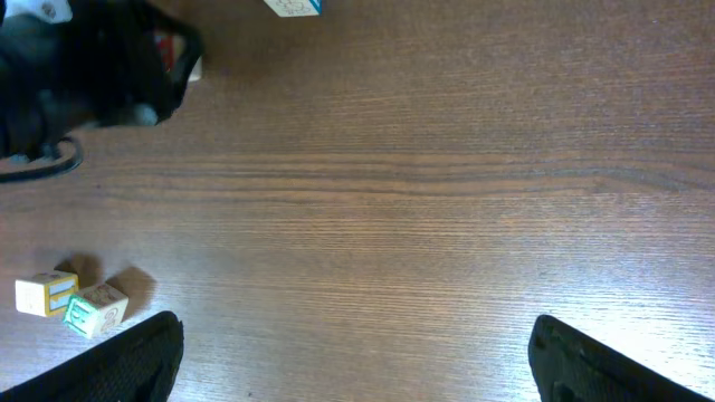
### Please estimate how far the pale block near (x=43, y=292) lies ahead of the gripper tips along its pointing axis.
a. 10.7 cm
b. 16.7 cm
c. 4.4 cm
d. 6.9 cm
b. 16.7 cm

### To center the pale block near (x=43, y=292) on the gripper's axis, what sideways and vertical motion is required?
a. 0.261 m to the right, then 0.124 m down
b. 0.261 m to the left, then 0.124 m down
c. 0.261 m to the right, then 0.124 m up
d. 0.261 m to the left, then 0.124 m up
b. 0.261 m to the left, then 0.124 m down

